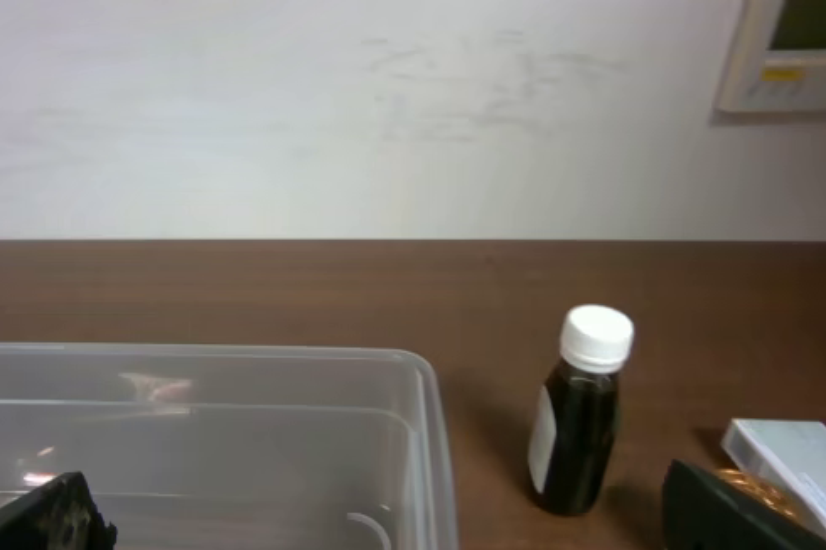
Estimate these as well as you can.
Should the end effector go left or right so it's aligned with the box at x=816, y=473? Right.
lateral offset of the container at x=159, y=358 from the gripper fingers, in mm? Left 96mm.
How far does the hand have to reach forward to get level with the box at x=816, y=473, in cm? 15.2cm.
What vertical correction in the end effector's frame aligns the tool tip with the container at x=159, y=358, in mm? Down 64mm.
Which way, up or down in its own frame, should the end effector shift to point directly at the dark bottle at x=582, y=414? Down.
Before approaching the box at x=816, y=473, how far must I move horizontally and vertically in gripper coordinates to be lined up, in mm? Right 241mm, down 129mm.
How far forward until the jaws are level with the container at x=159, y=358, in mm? 157mm.
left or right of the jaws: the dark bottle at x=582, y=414 Right.
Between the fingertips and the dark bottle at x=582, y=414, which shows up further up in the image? The dark bottle at x=582, y=414.
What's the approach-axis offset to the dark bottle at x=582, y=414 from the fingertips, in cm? 14.9cm.
